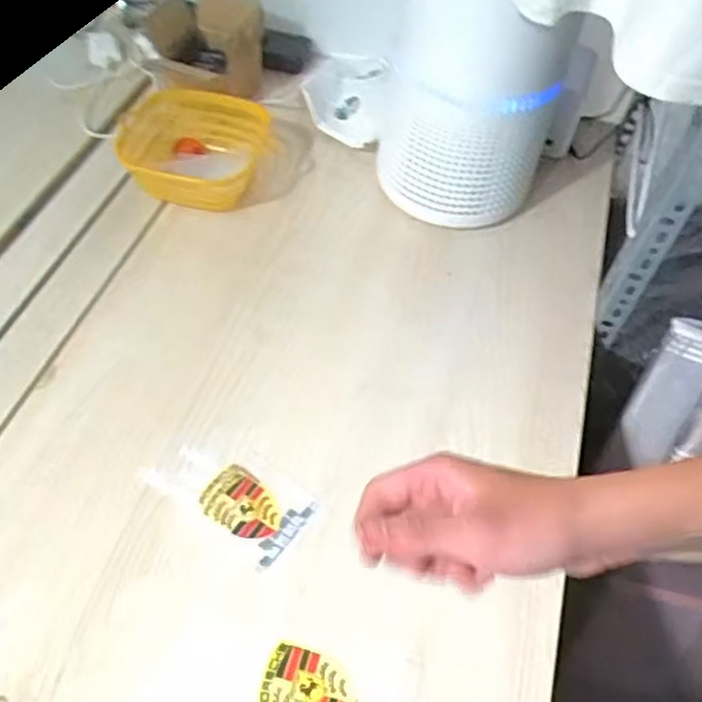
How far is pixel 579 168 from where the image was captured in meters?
0.917

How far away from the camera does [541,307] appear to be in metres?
0.806

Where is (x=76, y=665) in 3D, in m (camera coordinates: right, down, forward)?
(-0.213, 0.243, 0.533)

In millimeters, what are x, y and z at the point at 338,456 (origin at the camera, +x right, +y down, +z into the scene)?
(-13, 103, 670)

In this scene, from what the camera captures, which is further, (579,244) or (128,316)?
(579,244)

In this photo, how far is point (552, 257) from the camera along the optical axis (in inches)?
33.48

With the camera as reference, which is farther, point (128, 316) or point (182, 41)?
point (182, 41)

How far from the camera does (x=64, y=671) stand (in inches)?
20.86

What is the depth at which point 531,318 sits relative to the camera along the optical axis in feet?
2.591

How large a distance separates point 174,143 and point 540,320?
513 millimetres

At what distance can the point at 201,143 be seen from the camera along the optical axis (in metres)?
0.896

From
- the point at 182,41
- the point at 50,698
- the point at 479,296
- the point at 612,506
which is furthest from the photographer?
the point at 182,41

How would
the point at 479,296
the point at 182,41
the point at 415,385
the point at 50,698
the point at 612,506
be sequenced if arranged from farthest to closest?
the point at 182,41 → the point at 479,296 → the point at 415,385 → the point at 50,698 → the point at 612,506

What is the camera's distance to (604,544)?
0.340 m

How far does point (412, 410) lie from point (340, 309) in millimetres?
151

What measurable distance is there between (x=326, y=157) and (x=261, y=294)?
268 millimetres

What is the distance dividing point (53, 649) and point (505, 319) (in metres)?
0.554

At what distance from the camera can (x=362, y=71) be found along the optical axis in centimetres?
102.6

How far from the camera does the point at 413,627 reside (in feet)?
1.840

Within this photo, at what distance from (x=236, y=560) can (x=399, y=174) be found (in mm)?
464

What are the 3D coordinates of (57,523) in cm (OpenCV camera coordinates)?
(-25.7, 15.1, 60.5)

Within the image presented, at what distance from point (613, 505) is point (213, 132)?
2.365ft

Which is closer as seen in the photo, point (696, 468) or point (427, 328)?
point (696, 468)
